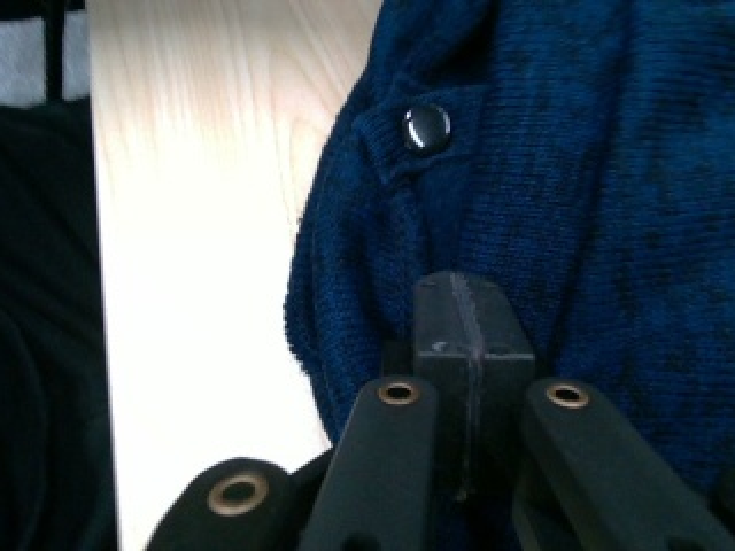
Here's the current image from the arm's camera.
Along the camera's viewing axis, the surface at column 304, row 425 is 122 mm out.
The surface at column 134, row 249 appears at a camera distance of 157 mm.
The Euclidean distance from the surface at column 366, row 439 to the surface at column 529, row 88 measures 93 mm.
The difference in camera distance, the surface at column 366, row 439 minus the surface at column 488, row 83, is -63 mm.
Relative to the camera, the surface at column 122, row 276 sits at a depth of 152 mm.
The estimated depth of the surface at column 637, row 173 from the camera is 105 mm.
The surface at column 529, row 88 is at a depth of 115 mm.
